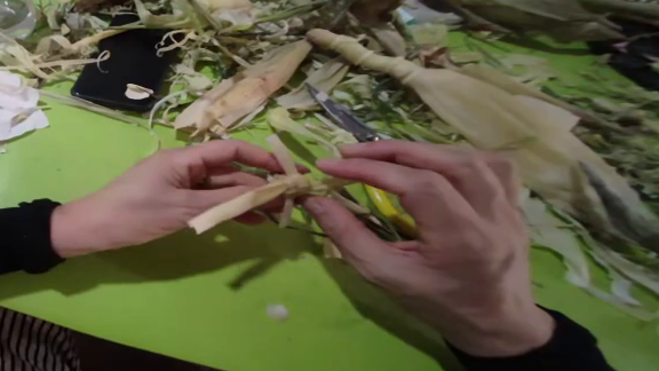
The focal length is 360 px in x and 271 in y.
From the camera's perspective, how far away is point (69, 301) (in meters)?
0.203

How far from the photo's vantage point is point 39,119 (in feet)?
0.787

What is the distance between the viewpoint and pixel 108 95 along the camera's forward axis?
282mm

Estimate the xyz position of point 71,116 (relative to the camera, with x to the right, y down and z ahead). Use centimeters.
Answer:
(-19.2, -7.5, 25.8)

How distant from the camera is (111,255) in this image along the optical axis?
0.228 m

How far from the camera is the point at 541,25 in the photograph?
571mm

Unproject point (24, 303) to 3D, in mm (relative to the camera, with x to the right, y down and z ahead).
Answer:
(-171, 108, 187)

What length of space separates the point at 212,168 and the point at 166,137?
0.352ft

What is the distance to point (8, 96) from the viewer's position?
0.223 metres

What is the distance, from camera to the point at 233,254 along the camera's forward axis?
281 mm

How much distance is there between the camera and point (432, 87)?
0.423 metres

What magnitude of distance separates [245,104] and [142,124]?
0.094m

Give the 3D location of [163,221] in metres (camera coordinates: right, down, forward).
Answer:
(-0.078, 0.029, 0.194)

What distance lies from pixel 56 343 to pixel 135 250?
30.6cm

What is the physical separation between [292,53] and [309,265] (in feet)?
0.803

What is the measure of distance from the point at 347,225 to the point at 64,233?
6.06 inches

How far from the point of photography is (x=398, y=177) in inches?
8.48
